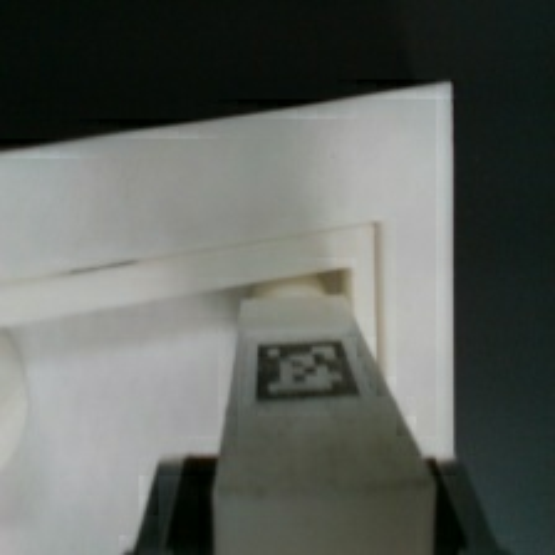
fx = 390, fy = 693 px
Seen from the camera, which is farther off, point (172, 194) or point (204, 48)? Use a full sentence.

Of point (172, 194) and point (204, 48), the more remote from the camera is point (204, 48).

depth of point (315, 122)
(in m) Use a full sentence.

Seen from the camera, point (315, 122) lies at a depth of 0.107 m.

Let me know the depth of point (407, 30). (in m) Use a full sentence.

In camera coordinates, point (407, 30) has a depth of 0.131 m.

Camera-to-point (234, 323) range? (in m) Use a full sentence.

From the viewpoint of this photo, point (234, 323) is 0.140 m away.

